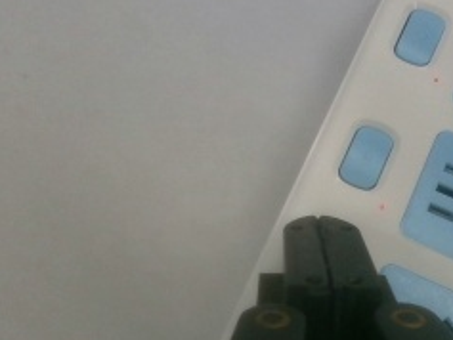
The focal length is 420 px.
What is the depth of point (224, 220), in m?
0.144
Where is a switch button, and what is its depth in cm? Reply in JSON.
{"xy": [366, 157], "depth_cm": 11.8}
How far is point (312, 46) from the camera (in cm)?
15.6
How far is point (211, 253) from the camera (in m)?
0.142
